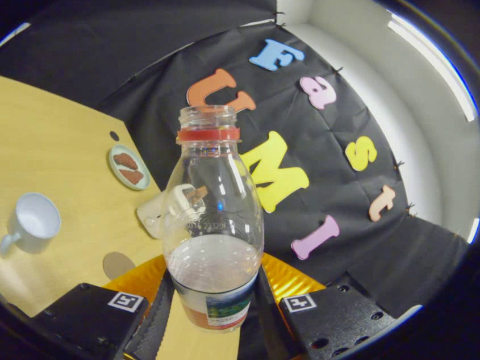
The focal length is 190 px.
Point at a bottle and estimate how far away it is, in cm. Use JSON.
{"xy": [212, 235], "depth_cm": 8.9}
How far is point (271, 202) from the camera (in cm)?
86.0
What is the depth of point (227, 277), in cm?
9.1
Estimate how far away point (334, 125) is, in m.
0.87
